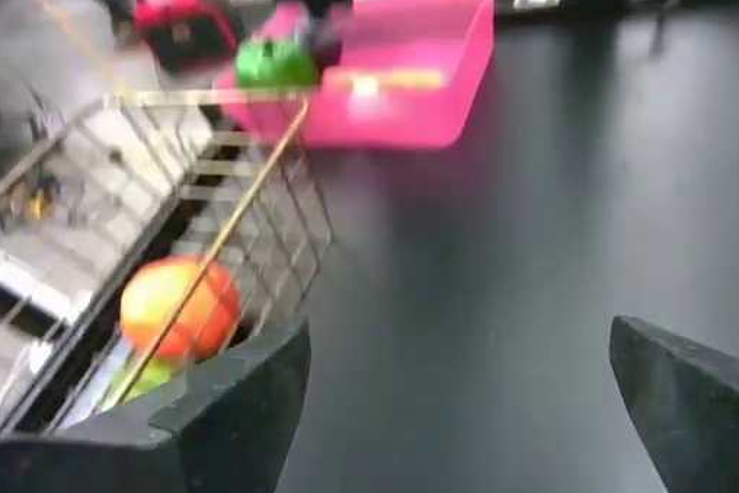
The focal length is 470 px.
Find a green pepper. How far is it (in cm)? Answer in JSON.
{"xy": [275, 66], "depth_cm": 45.6}
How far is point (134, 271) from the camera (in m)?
0.41
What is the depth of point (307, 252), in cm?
39.3
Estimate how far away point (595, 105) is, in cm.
41.7
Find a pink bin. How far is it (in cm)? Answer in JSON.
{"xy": [413, 31], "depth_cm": 53.0}
